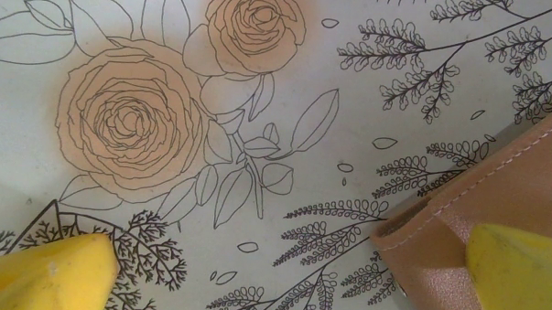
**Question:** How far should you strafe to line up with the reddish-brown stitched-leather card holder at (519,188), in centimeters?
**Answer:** Right 6.3 cm

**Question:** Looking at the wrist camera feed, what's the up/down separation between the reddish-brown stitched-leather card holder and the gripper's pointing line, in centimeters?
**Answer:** Up 1.2 cm

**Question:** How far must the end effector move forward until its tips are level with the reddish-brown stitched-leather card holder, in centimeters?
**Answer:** Approximately 0.9 cm

